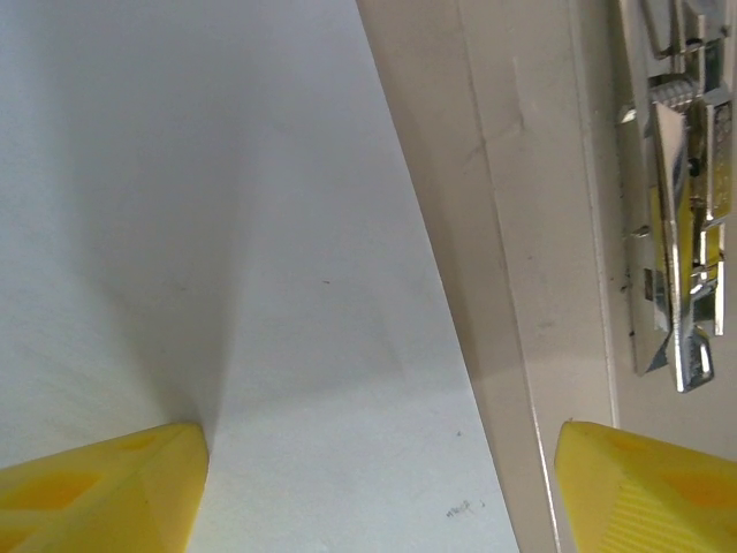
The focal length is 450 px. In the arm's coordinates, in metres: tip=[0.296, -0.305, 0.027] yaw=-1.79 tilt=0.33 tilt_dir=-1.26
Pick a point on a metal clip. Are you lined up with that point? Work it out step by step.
Metal clip: pixel (674, 86)
Going straight down, the gripper lands at: (369, 423)
Offset right in the image ≈ 0.061 m
Offset up in the image ≈ 0.071 m
Image right, in the arm's axes = (cos(yaw), sin(yaw)) = (cos(-1.79), sin(-1.79)) = (-0.217, -0.976)
Image up, in the arm's axes = (-sin(yaw), cos(yaw)) = (0.976, -0.217)
Move = offset right × image right + offset up × image up = 0.061 × (-0.217, -0.976) + 0.071 × (0.976, -0.217) = (0.056, -0.075) m
Goal = tip + move = (0.296, -0.305) + (0.056, -0.075) = (0.352, -0.380) m
Distance to move = √(0.056² + (-0.075)²) = 0.094 m
Lined up (within 0.02 m)? 0.094 ≥ 0.02, so no
